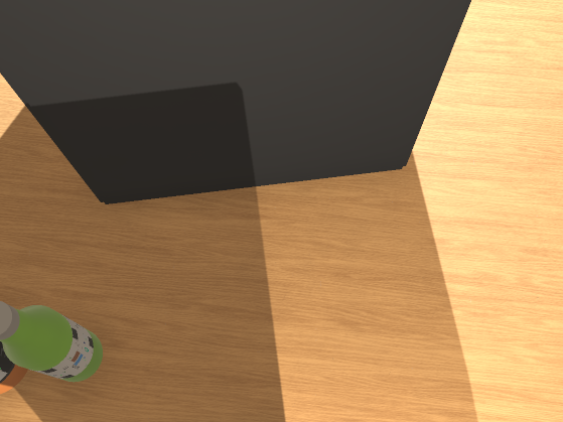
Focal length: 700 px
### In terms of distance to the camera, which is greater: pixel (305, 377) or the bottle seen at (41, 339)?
Pixel (305, 377)

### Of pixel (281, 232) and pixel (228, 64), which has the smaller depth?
Pixel (228, 64)

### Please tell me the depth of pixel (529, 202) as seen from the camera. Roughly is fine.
~84cm

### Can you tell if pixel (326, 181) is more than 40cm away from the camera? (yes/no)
Yes

